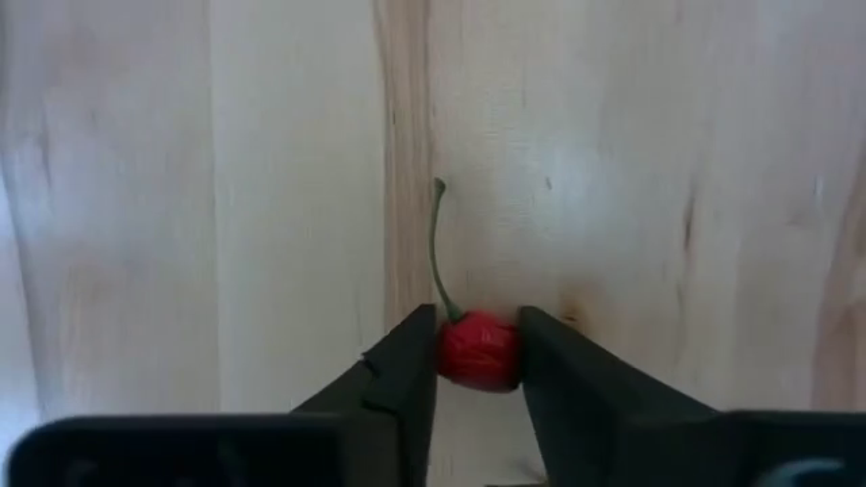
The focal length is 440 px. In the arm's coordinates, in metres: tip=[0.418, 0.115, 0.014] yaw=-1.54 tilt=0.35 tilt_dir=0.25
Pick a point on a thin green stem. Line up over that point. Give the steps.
Thin green stem: at (437, 265)
Spot straight below the gripper: (476, 326)
Gap right in the image ≈ -0.011 m
Gap up in the image ≈ 0.014 m
Image right, in the arm's axes = (cos(yaw), sin(yaw)) = (cos(-1.54), sin(-1.54)) = (0.031, -1.000)
Image up, in the arm's axes = (-sin(yaw), cos(yaw)) = (1.000, 0.031)
Move = gap right * image right + gap up * image up = -0.011 * (0.031, -1.000) + 0.014 * (1.000, 0.031) = (0.014, 0.011) m
Target = tip + move = (0.418, 0.115) + (0.014, 0.011) = (0.432, 0.126) m
Length of the move = sqrt(0.014^2 + 0.011^2) = 0.018 m
Already lined up (within 0.02 m)? 0.018 < 0.02, so yes
